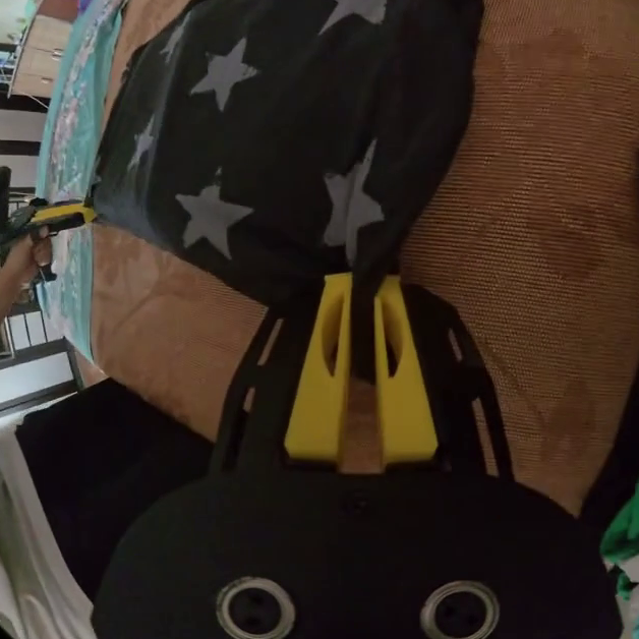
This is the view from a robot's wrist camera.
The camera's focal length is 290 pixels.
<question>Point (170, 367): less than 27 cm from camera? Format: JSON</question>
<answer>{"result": false}</answer>
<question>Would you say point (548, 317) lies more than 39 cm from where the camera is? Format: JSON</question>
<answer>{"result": false}</answer>
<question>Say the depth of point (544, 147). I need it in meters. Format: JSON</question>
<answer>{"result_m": 0.149}</answer>
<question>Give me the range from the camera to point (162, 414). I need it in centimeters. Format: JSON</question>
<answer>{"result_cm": 47.4}</answer>
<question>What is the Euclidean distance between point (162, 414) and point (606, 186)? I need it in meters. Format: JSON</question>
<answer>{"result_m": 0.669}</answer>
